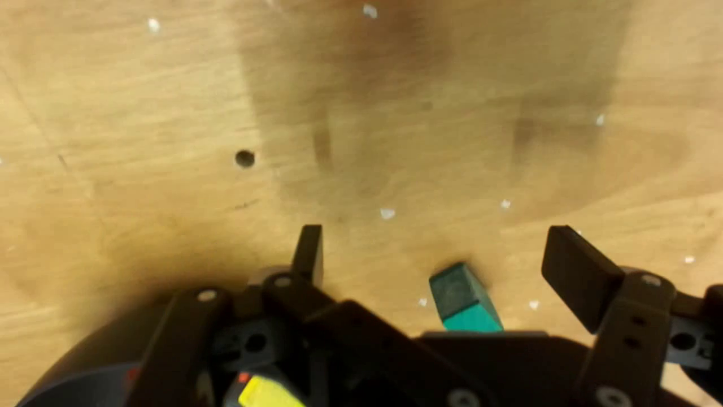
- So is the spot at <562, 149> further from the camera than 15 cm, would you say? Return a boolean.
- true
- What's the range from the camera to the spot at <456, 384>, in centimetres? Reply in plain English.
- The spot at <456, 384> sits 7.0 cm from the camera.
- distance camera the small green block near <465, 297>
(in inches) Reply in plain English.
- The camera sees the small green block near <465, 297> at a depth of 8.8 in.
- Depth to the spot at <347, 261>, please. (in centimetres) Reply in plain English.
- The distance from the camera to the spot at <347, 261> is 23.5 cm.
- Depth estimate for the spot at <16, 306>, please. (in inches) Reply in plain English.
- Looking through the camera, the spot at <16, 306> is about 9.2 in away.
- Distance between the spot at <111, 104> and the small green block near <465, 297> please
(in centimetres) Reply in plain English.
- As the crow flies, the spot at <111, 104> to the small green block near <465, 297> is 19.2 cm.
